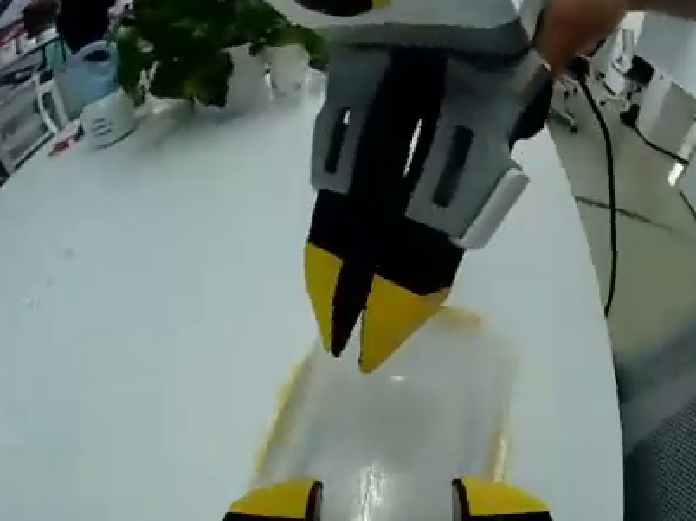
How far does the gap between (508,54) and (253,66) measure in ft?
1.906

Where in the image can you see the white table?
[66, 376]

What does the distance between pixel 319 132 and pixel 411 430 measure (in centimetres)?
19.0

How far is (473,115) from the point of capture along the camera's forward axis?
0.331 feet

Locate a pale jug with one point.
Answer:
[101, 113]

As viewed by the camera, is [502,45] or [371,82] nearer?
[502,45]

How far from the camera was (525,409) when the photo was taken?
22.3 centimetres

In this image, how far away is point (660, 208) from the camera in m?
1.680

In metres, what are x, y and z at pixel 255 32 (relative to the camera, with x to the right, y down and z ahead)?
(-0.163, -0.371, 0.498)

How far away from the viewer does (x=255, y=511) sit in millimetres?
79

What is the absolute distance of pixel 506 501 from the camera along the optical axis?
7.9 centimetres

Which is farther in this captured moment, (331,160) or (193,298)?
(193,298)

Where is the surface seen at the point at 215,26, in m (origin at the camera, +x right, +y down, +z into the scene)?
(-0.221, -0.369, 0.464)

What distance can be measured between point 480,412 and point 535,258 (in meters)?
0.178

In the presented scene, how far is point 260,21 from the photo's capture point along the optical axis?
487mm

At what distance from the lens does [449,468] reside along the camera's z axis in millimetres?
201

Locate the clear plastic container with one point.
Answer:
(397,430)

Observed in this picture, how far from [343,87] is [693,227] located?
2.613m

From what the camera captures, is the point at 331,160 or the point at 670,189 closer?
the point at 331,160

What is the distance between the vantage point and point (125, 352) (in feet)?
0.935
